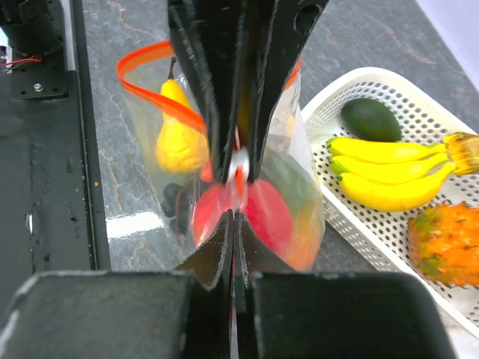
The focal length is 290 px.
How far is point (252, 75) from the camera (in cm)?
10.9
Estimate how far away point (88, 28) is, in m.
0.480
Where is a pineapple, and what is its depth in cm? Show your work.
Location: (443, 235)
Endpoints: (443, 203), (443, 283)
Size in pixels = 283 - 203 = 80 px
True size ≈ 9.6 cm
Depth = focal length × true size / size in pixels = 290 × 9.6 / 80 = 34.8 cm
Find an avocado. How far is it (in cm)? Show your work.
Location: (368, 119)
Endpoints: (343, 120), (396, 120)
Size in pixels = 396 - 343 = 53 px
True size ≈ 7.6 cm
Depth = focal length × true size / size in pixels = 290 × 7.6 / 53 = 41.6 cm
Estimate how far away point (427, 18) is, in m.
0.640
